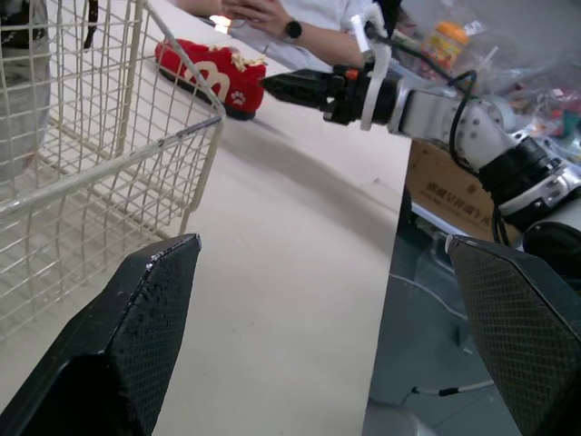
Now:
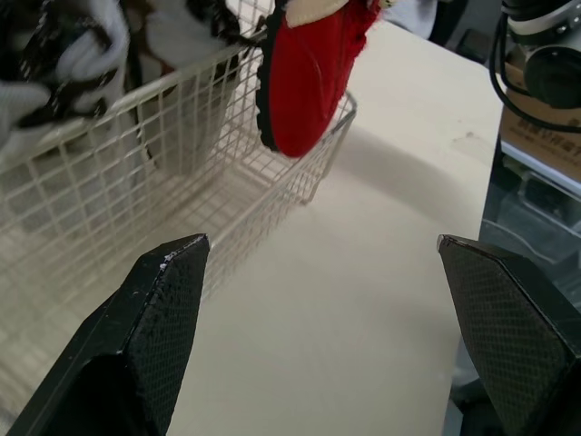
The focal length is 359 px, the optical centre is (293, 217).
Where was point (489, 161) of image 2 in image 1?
[396, 209]
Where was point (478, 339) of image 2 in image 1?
on the gripper
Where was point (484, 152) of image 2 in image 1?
[390, 199]
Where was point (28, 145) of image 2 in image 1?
out of view
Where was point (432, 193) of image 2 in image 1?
[335, 238]
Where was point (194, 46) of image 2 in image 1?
out of view
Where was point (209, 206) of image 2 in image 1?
[25, 243]
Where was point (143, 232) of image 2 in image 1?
out of view
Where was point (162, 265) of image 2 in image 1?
on the gripper
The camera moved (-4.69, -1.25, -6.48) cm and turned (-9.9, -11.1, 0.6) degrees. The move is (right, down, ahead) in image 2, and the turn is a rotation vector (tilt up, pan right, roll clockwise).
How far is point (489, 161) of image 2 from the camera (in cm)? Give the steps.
In image 1: (396, 209)
Lens distortion: small
Without the rotation = (396, 209) rotated by (9.9, 11.1, -0.6) degrees = (480, 141)
Disparity in y = 141 − 161 = -20 px
Pixels from centre = 141 − 217 = -76 px
Depth = (focal length × move down − pixels from centre × move ahead) ÷ disparity = (359 × (-1.25) − (-76) × (-6.48)) ÷ (-20) = (-448.75 − 492.48) ÷ (-20) = -941.23 ÷ (-20) = 47.1 cm
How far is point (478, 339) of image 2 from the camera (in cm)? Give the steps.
In image 1: it moves with the camera, so can't triangulate
Depth ≈ 8.1 cm
